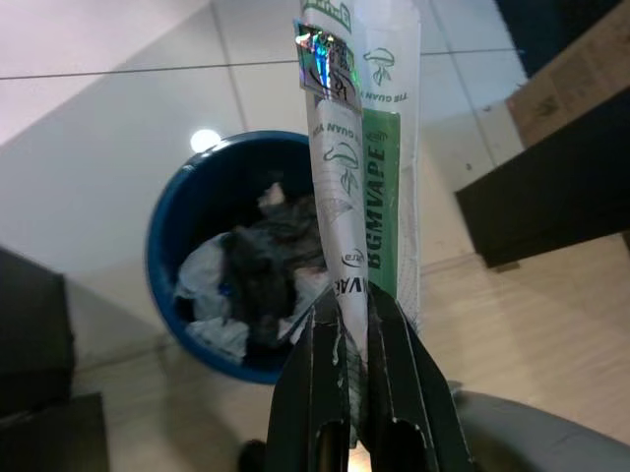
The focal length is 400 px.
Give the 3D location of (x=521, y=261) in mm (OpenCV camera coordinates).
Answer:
(422, 55, 834)

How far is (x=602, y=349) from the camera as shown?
82.5cm

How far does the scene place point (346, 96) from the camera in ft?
0.340

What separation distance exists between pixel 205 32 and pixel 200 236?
0.491m

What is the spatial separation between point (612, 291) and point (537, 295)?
19.6cm

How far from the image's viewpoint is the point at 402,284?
128 mm

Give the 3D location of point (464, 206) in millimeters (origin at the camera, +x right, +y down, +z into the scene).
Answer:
(305, -58, 840)

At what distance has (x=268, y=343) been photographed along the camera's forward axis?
0.500 metres

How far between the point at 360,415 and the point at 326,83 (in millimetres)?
77

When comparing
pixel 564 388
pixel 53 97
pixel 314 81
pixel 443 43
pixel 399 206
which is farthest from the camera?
pixel 443 43

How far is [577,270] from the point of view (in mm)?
859

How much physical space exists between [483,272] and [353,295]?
2.593 ft

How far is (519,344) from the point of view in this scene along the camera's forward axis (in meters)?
0.780

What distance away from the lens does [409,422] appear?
0.065 metres

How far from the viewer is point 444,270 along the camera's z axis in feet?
2.564

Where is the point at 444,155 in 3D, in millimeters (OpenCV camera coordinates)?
(271, -169, 861)

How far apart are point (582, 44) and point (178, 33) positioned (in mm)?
800

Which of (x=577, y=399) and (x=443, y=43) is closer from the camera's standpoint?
(x=577, y=399)

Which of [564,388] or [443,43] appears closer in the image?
[564,388]

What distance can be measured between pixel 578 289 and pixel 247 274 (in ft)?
2.413

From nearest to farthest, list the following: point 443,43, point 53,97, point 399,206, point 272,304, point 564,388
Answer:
1. point 399,206
2. point 272,304
3. point 53,97
4. point 564,388
5. point 443,43

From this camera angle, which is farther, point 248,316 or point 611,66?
point 611,66

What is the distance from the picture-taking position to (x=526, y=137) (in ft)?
3.070
